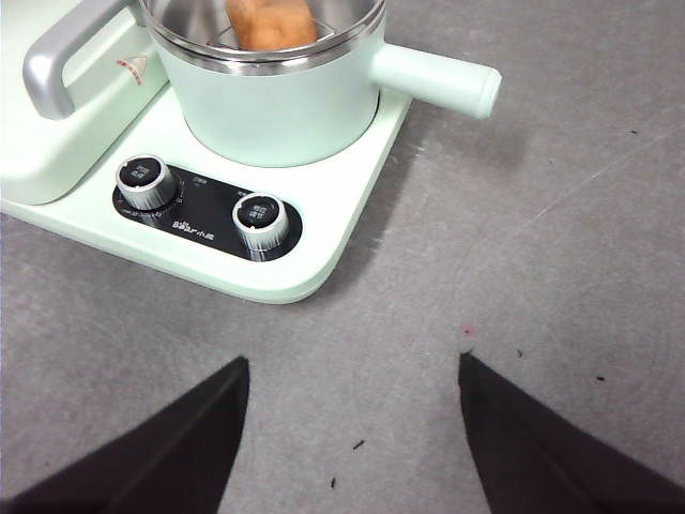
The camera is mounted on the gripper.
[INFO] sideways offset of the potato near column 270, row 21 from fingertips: left: 51 mm
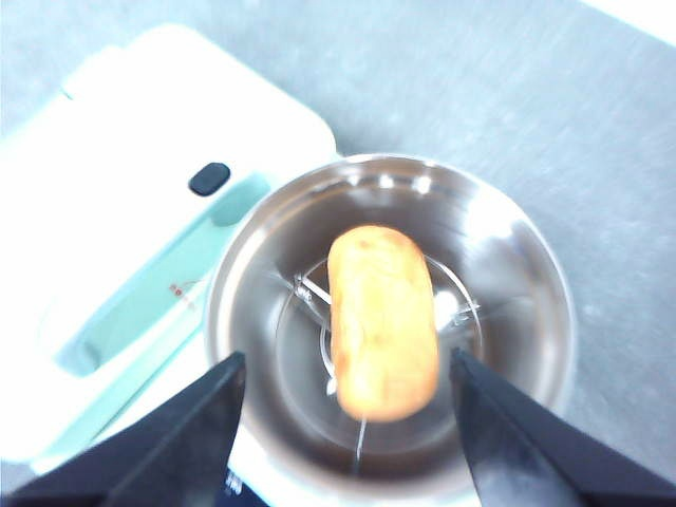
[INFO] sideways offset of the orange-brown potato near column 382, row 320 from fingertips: right: 15 mm
